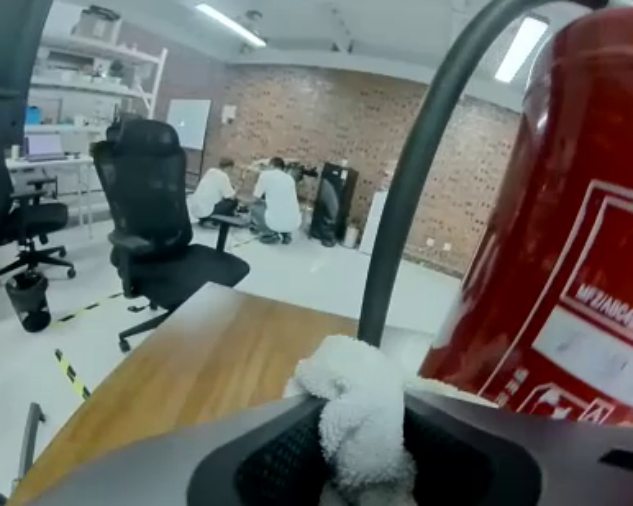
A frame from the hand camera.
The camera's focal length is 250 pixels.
Please tell me whether the spot at (225,64) or the spot at (456,195) is farther from the camera. Reply in plain English.
The spot at (225,64) is deeper.
For the spot at (264,120) and the spot at (451,221), how much farther from the camera is the first? Reply in plain English.
by 0.57 meters
Estimate the true distance between the spot at (364,243) and the spot at (225,64). Reply in plain English.
approx 3.90 meters
0.13 meters: is the spot at (325,433) farther than that from the camera? (yes/no)
no
Give the depth of the spot at (359,212) relative to the camera. Reply in plain English.
That's 3.53 meters.
How far back from the lens is the spot at (364,243)? Reply in plain English.
About 3.29 meters.
